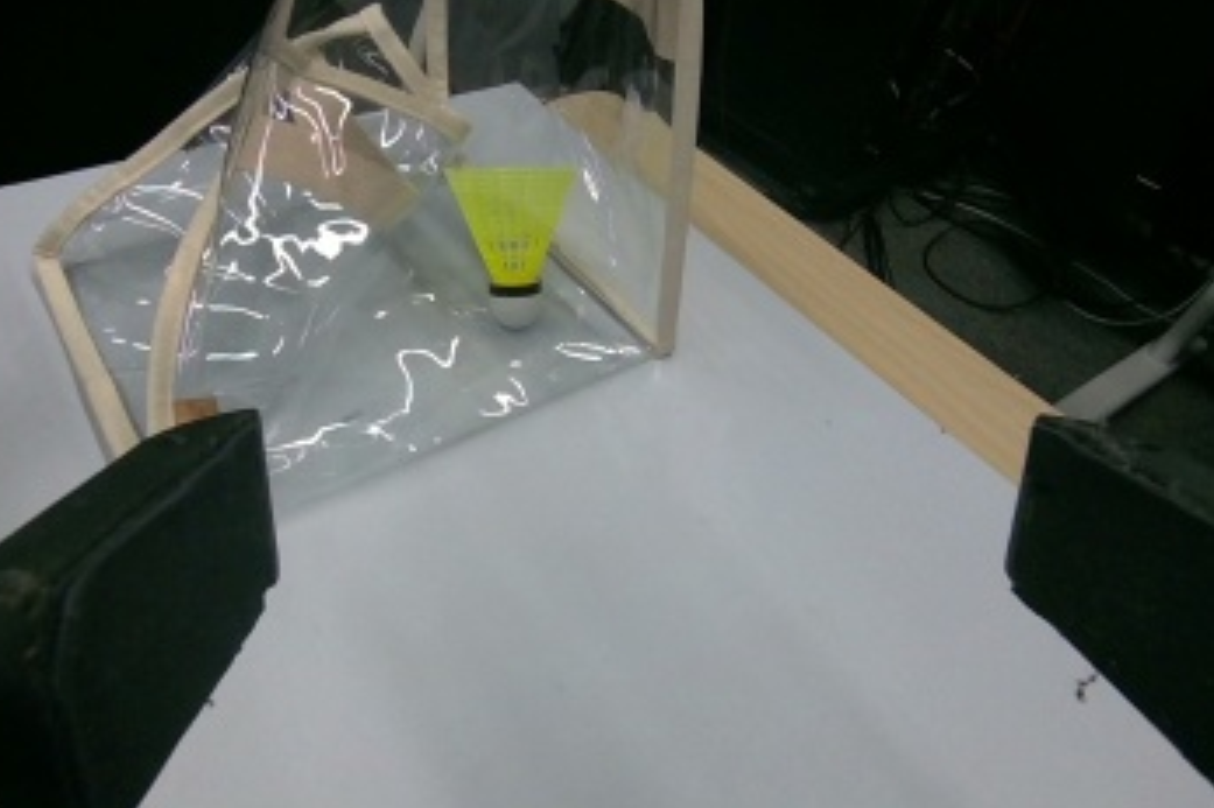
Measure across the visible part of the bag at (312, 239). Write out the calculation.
Actual size ~ 31.7 cm
Edge pixels: (40, 239), (683, 239)
Size in the image = 683 - 40 = 643 px
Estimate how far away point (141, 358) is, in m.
0.350
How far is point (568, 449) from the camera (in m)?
0.345
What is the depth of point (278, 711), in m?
0.255
